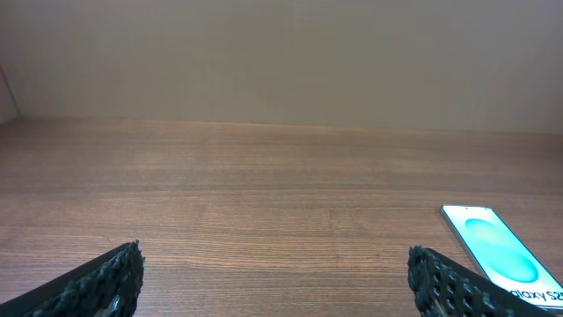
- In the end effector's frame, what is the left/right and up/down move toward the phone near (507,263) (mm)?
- Move 246 mm to the right and 166 mm down.
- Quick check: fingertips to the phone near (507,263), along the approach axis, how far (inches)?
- About 6.2 in along the axis.
